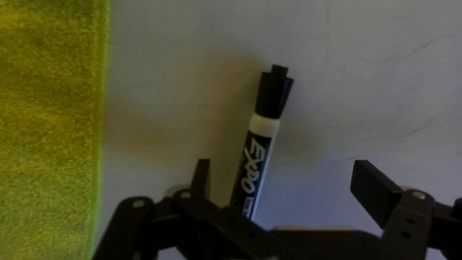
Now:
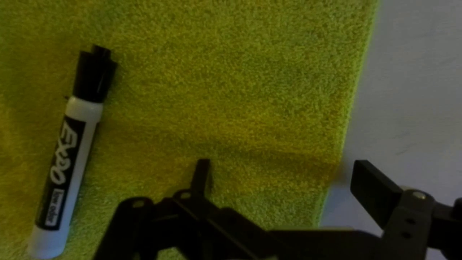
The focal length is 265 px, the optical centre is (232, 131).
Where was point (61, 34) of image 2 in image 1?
out of view
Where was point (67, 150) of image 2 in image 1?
out of view
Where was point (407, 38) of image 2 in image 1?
out of view
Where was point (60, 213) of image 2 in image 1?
out of view
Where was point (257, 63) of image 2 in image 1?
out of view
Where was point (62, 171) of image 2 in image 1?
out of view
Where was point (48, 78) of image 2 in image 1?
out of view
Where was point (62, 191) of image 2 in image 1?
out of view
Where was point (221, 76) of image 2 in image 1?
out of view
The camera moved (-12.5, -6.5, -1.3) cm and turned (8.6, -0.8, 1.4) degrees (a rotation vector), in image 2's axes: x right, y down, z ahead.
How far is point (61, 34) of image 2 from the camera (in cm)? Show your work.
In image 1: out of view, so can't triangulate
Depth by eye ≈ 14.5 cm
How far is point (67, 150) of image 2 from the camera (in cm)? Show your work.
In image 1: out of view, so can't triangulate
Depth by eye ≈ 14.1 cm
